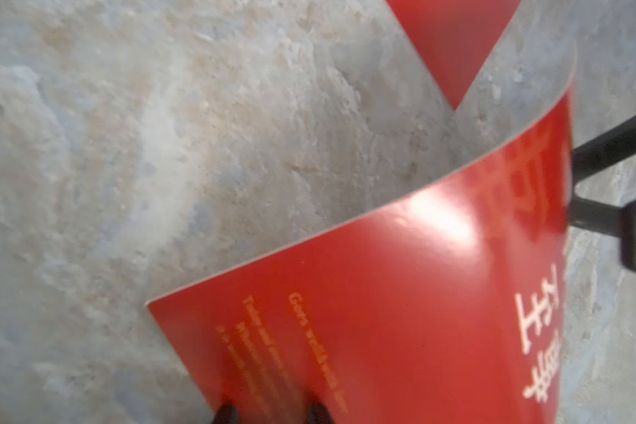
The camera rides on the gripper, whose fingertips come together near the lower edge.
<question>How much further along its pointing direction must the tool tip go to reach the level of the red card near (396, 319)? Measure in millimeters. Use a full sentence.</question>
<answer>Measured along the approach axis, the fingertips are short of the red card near (396, 319) by 8 mm.</answer>
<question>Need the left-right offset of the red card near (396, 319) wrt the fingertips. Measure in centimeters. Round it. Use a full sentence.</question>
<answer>Laterally, the red card near (396, 319) lies away from the gripper tips by 3 cm right.</answer>
